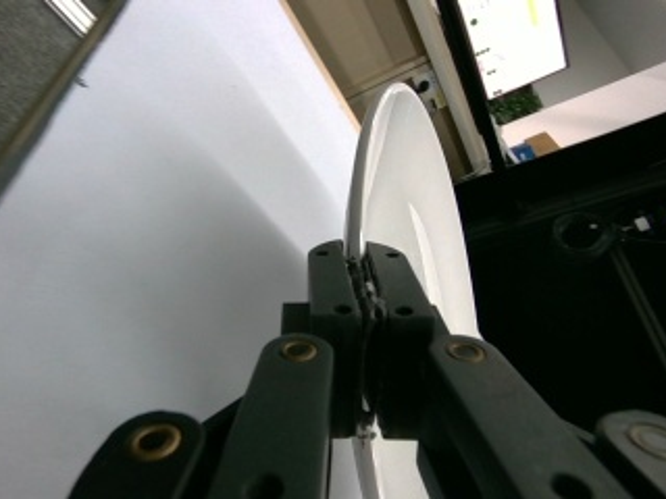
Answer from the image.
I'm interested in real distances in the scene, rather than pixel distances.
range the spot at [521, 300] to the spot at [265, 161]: 1.453 m
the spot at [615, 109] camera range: 2.338 m
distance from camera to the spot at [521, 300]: 1.520 m
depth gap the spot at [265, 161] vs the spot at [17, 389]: 0.141 m
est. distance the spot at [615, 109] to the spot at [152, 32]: 2.701 m
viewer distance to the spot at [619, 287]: 1.412 m
